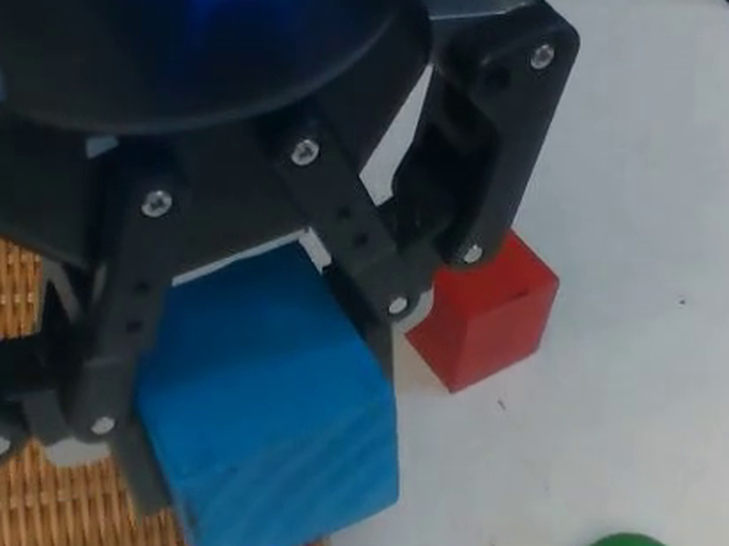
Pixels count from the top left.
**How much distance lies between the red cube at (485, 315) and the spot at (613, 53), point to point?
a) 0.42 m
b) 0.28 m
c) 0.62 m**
b

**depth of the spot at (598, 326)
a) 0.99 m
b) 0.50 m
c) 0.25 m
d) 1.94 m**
b

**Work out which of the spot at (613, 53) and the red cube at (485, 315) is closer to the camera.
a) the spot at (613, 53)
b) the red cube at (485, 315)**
b

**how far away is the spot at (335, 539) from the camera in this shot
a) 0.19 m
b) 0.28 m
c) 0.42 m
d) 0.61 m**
c

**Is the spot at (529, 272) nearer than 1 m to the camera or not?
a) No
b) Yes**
b

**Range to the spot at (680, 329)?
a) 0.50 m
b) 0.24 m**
a

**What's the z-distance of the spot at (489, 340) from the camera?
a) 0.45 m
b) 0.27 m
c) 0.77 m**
a

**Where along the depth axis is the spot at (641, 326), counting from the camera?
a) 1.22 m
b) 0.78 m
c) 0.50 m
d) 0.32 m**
c

